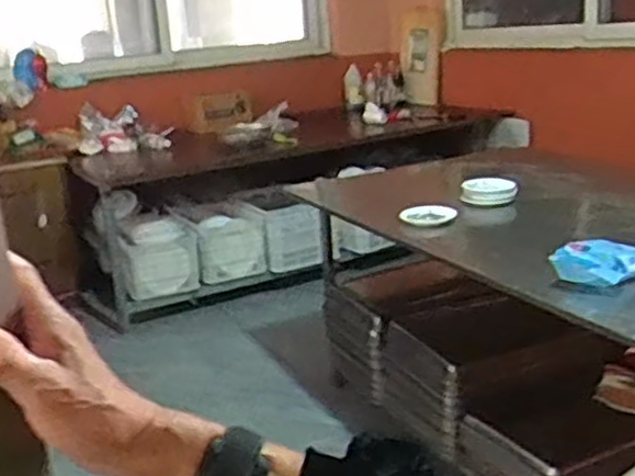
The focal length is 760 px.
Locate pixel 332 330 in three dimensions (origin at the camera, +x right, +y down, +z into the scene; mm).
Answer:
(52, 317, 2588)

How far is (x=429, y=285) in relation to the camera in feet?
8.37

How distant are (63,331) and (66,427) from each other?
5.2cm

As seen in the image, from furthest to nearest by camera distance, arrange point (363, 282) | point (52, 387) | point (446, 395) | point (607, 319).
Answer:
point (363, 282) → point (446, 395) → point (607, 319) → point (52, 387)

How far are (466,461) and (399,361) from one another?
323 mm

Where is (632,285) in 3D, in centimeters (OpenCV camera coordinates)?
(68.7, 10.4, 167.6)

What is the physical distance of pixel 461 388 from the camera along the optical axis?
2.14m

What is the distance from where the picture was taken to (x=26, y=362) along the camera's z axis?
0.38 m

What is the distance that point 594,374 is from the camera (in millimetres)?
2202

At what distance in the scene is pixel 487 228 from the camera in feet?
7.01

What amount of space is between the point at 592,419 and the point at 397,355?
0.59 metres

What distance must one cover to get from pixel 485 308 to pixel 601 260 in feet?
3.16

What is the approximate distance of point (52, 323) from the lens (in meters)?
0.41

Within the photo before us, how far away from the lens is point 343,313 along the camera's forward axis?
2.53 metres

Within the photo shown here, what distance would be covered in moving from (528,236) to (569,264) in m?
0.42

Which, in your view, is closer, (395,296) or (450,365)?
(450,365)

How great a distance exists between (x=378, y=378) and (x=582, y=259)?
1.03 meters

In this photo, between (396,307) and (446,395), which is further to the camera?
(396,307)

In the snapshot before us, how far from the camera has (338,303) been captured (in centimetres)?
253.2

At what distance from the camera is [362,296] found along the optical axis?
251.1 cm

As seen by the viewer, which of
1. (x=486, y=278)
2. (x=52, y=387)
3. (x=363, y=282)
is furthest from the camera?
(x=363, y=282)

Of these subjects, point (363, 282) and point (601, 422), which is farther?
point (363, 282)

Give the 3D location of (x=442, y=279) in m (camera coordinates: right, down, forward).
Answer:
(0.418, 0.138, 2.542)
